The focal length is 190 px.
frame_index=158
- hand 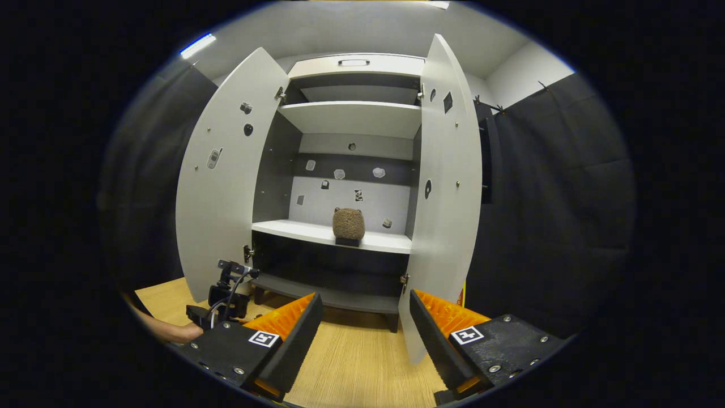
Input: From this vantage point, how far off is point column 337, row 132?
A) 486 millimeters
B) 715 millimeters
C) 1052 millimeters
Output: B
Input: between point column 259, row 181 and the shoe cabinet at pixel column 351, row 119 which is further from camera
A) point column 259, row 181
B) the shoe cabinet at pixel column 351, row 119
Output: B
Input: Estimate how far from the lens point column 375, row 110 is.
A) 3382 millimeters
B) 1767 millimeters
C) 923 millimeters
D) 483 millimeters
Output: D
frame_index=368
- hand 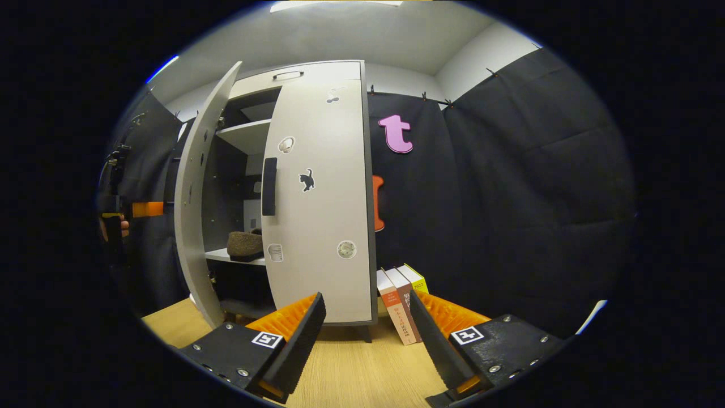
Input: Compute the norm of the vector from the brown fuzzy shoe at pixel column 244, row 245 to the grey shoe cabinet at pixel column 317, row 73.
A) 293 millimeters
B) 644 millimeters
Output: B
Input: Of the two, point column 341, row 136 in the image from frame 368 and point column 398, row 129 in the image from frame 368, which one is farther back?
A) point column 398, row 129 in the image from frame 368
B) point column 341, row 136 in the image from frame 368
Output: A
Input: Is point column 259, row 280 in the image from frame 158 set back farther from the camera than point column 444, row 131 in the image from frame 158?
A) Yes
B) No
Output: A
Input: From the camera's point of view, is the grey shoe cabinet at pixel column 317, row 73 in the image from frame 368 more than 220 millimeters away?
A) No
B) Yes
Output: B
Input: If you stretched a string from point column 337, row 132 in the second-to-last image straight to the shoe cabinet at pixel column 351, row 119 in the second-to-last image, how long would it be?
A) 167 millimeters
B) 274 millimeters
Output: A
